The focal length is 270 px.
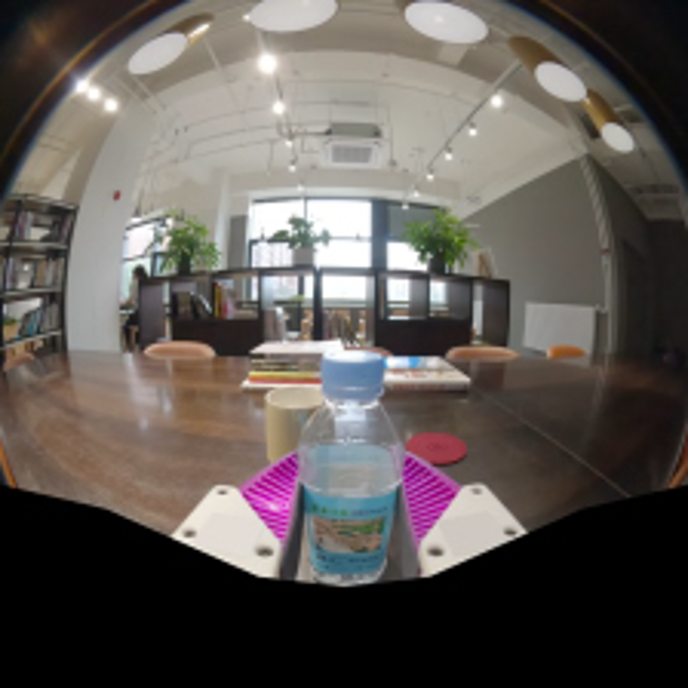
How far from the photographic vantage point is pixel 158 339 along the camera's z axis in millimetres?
2023

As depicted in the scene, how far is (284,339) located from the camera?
1.961 metres

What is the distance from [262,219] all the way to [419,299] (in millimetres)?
5799

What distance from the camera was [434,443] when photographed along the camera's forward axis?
0.359 metres

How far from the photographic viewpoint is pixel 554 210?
2.612 m

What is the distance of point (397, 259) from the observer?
651.9cm

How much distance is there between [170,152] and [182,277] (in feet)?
14.670

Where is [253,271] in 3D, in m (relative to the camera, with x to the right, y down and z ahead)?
(-0.624, -0.488, 1.720)

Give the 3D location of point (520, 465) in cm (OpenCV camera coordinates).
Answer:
(23.6, 16.4, 27.4)

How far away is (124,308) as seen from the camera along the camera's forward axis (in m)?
2.615

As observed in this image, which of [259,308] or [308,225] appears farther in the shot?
[308,225]

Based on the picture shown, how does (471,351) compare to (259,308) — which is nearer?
(471,351)

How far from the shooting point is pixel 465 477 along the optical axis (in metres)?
0.272

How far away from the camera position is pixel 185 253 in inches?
66.43

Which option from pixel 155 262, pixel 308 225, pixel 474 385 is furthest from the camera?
pixel 155 262

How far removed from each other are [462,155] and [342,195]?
10.527 feet

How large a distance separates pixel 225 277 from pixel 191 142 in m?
4.275

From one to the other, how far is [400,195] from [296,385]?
22.055 feet

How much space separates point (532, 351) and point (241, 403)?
4298 millimetres

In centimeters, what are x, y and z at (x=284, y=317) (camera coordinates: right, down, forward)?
(-45.3, -18.9, 196.8)

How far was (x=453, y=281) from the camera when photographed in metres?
1.971

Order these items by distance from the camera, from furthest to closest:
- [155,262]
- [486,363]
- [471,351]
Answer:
[155,262] → [471,351] → [486,363]
